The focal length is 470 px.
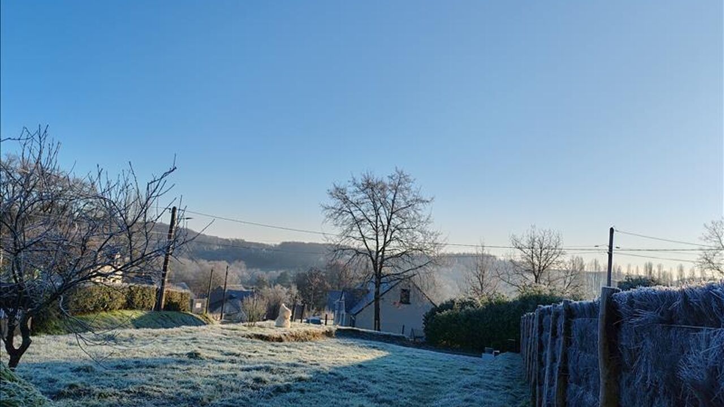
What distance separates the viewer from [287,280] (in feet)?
181

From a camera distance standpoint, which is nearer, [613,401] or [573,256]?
[613,401]

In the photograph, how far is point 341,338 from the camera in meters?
18.0

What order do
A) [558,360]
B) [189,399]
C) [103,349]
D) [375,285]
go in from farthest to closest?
[375,285] > [103,349] > [189,399] > [558,360]

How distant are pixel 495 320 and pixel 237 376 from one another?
14.7 m

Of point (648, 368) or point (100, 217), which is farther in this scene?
point (100, 217)

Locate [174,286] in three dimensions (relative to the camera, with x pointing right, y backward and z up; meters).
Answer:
(-9.54, -23.91, -4.24)

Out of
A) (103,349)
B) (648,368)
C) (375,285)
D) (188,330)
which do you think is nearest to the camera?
(648,368)

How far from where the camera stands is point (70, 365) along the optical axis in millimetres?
6703

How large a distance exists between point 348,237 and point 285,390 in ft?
71.8

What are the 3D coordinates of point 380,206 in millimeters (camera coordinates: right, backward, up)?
(1110, -28375, -188)

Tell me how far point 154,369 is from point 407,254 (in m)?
21.7

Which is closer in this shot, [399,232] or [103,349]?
[103,349]

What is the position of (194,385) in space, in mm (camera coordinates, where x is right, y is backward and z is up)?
(-2214, -6207, -2401)

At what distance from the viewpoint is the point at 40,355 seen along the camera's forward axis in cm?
762

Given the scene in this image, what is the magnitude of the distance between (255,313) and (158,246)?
1553 cm

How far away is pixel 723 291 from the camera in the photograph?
1428 mm

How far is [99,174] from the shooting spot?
410 cm

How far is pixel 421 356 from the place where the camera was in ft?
44.2

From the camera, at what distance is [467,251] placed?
36.0 metres

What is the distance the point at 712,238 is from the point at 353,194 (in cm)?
1829

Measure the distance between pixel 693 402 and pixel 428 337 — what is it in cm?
2059

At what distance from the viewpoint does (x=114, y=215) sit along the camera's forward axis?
397cm
